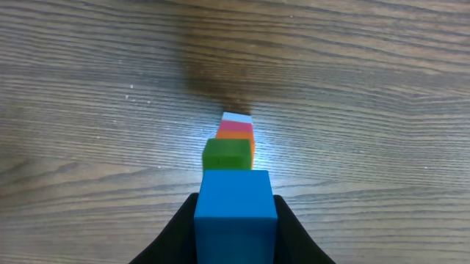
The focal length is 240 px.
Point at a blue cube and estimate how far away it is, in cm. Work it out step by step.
Location: (236, 215)
Edge pixels: (194, 217), (277, 217)
Size in the image = 277 − 194 = 83 px
True size ≈ 2.6 cm
Depth = focal length × true size / size in the image = 240 × 2.6 / 83 = 7.5 cm
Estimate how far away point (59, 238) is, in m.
0.267
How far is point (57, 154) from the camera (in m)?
0.237
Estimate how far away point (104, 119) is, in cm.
22.6
